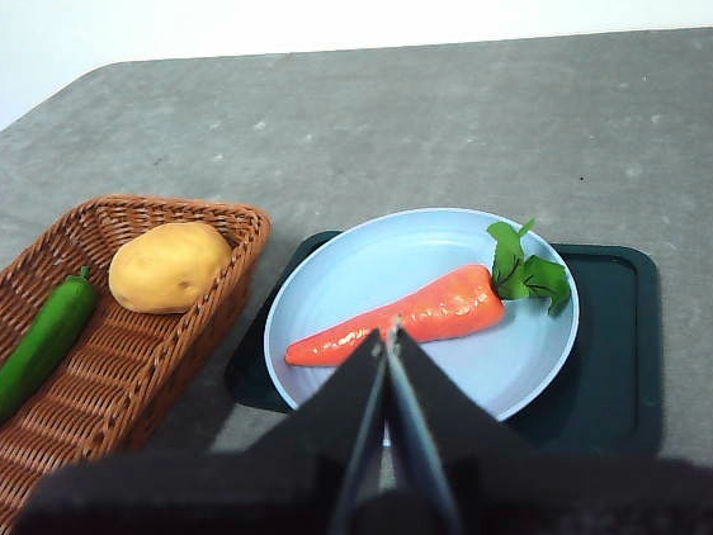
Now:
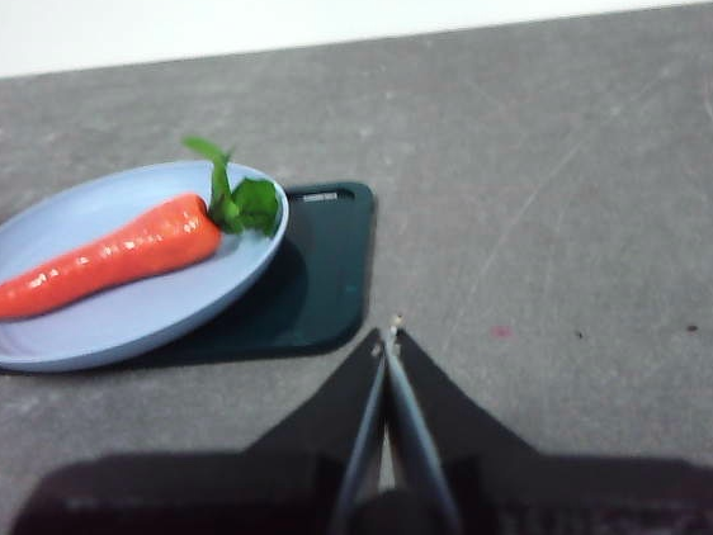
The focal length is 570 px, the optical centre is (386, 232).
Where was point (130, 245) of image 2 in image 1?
[425, 315]
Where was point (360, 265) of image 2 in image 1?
[654, 368]
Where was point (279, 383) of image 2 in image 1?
hidden
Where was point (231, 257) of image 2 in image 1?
[511, 330]
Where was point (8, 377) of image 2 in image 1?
hidden
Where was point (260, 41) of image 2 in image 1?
[499, 30]
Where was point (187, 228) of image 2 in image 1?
[476, 303]
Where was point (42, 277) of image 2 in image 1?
[350, 335]
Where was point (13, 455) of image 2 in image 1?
hidden
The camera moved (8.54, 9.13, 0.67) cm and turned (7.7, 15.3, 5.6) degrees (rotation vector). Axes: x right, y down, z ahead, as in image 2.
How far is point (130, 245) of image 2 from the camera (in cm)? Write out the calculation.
Match in image 1: (425, 315)
Lens distortion: small
Without the rotation = (425, 315) rotated by (-7.7, -15.3, -5.6) degrees = (282, 401)
Shift in y = 401 − 245 = 156 px
Pixels from centre = 401 − 232 = 169 px
Depth = (focal length × move down − pixels from centre × move ahead) / shift = (570 × 9.13 − 169 × 0.67) / 156 = (5204.1 − 113.23) / 156 = 5090.87 / 156 = 32.6 cm
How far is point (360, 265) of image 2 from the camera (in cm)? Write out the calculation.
Match in image 1: (654, 368)
Lens distortion: small
Without the rotation = (654, 368) rotated by (-7.7, -15.3, -5.6) degrees = (506, 418)
Shift in y = 418 − 265 = 153 px
Pixels from centre = 418 − 232 = 186 px
Depth = (focal length × move down − pixels from centre × move ahead) / shift = (570 × 9.13 − 186 × 0.67) / 153 = (5204.1 − 124.62) / 153 = 5079.48 / 153 = 33.2 cm
